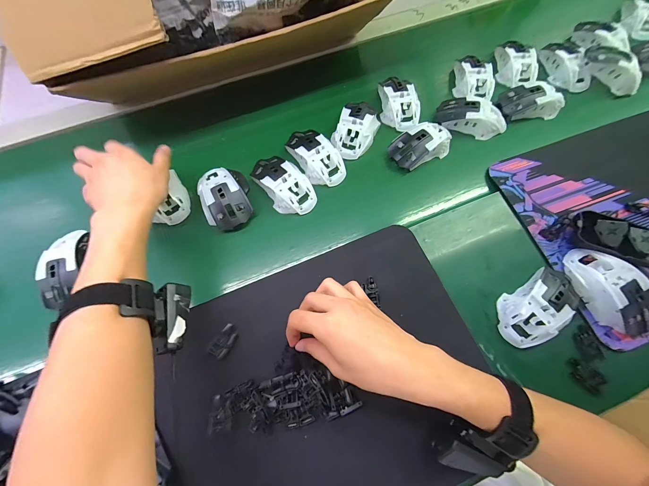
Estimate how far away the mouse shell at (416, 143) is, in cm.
44.4
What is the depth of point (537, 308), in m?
0.326
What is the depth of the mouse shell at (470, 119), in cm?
46.1
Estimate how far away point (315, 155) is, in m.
0.423
